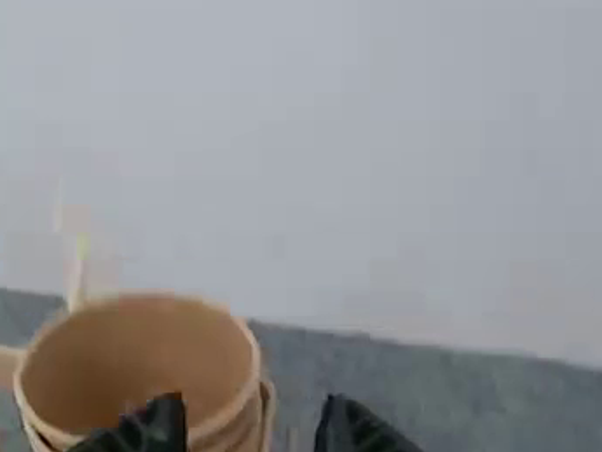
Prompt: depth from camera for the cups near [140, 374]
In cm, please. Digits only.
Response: 29

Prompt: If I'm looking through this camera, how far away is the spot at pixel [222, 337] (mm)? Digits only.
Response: 269

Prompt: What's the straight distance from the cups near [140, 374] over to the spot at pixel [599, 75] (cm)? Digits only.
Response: 27

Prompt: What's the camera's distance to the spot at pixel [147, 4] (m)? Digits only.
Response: 0.42

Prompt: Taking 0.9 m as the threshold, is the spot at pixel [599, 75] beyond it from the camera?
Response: No

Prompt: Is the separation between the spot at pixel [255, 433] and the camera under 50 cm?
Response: Yes

